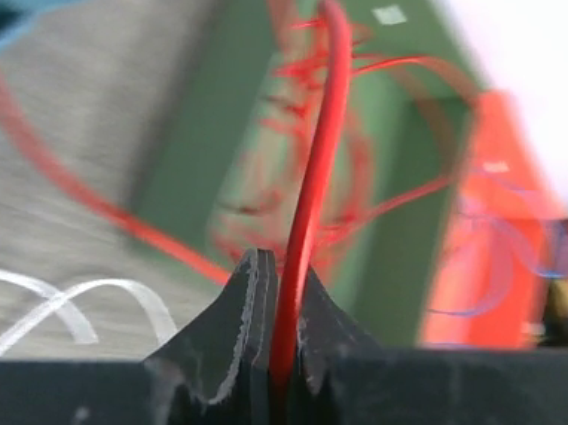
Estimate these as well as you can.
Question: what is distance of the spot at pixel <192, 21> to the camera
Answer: Around 27.7 cm.

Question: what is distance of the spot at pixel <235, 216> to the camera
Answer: Around 30.2 cm.

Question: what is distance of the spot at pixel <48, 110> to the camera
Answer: Around 22.3 cm.

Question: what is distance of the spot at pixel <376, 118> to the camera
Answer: Around 40.8 cm.

